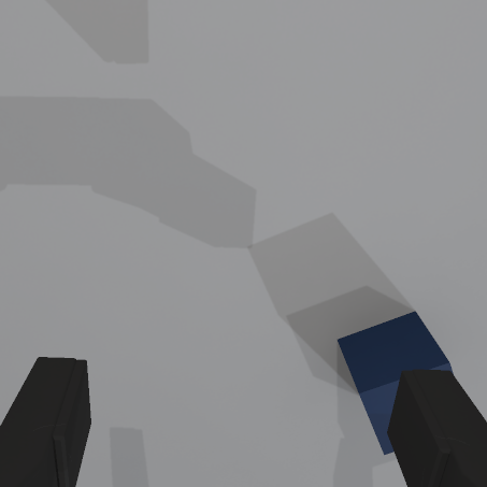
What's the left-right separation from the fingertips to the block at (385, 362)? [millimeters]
41 mm to the right
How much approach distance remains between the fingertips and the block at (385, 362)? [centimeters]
3.4 cm
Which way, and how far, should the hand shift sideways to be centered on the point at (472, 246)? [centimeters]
6.5 cm to the right
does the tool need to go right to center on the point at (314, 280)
yes
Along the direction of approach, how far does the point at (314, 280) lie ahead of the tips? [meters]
0.050 m
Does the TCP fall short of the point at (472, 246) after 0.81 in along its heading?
yes
